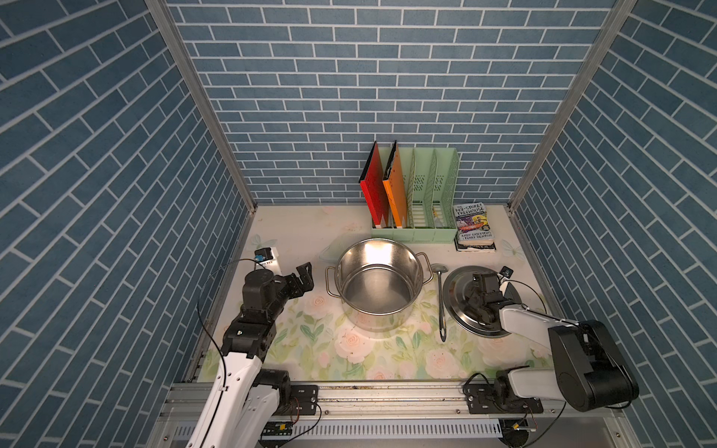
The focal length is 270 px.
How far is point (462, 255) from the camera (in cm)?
106.9
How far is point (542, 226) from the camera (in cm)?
107.3
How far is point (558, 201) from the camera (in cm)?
98.4
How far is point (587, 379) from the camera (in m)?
0.43
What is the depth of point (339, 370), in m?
0.80
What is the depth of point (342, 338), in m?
0.86
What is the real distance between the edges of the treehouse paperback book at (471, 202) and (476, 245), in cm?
20.7
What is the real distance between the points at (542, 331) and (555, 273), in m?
0.59
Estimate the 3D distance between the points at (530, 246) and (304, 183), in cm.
99.7
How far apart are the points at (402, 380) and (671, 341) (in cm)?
63.8
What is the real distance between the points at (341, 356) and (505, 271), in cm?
55.0
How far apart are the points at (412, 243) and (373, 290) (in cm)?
24.7
